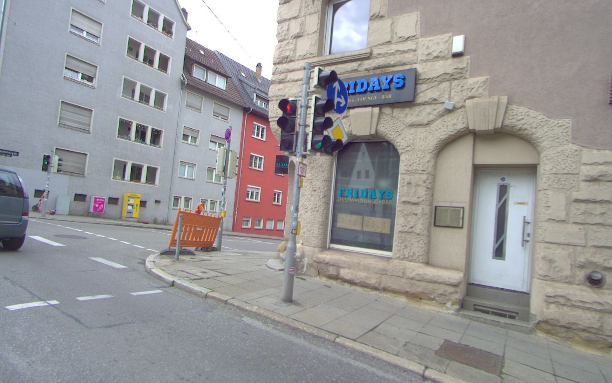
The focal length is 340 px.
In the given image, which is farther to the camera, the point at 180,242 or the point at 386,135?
the point at 180,242

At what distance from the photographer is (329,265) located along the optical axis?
22.7ft

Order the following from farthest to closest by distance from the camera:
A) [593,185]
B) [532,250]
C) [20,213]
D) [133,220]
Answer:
[133,220] → [20,213] → [532,250] → [593,185]

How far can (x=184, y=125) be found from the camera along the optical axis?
27.6 m

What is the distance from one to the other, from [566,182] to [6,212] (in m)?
9.31

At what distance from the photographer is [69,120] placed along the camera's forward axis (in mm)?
21030

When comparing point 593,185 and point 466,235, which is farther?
point 466,235

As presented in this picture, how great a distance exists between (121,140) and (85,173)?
3148 mm

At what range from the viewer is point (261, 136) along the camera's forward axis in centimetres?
3443

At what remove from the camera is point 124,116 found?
930 inches

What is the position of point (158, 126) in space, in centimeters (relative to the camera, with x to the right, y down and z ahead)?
(-1084, -460, 2567)

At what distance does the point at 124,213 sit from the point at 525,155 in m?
23.9

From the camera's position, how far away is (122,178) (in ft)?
82.1

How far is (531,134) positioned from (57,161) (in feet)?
68.2

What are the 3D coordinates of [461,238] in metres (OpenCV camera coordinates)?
(2.69, 0.79, 5.93)

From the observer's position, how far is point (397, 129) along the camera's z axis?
6.59 metres

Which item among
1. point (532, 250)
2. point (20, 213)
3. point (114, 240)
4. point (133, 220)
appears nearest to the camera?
point (532, 250)

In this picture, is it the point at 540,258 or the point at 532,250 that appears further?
the point at 532,250

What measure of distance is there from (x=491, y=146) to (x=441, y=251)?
1.94 meters

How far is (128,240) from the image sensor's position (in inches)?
438

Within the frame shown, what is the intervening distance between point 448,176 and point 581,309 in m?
2.68

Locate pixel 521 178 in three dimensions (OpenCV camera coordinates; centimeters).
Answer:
(373, -22, 596)

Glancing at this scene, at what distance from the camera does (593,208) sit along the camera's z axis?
492 centimetres
